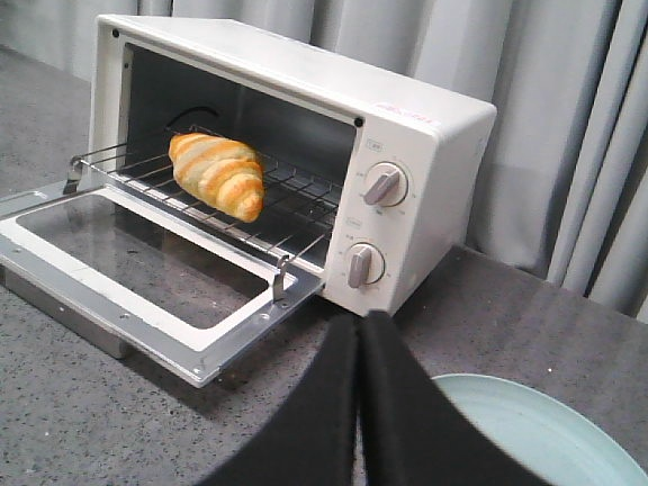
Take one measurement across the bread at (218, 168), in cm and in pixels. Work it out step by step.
Real span ~ 6.4 cm
Edges: (203, 201), (232, 140)
Span in pixels = sqrt((232 - 203)**2 + (201 - 140)**2) = 68 px
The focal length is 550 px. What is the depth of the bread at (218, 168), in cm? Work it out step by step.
Distance = focal length * real span / span in pixels = 550 * 6.4 / 68 = 51.8 cm
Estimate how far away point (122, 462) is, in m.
0.333
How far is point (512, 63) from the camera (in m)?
0.699
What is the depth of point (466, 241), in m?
0.775
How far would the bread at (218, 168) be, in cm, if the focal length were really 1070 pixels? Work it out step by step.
Distance = focal length * real span / span in pixels = 1070 * 6.4 / 68 = 100.7 cm
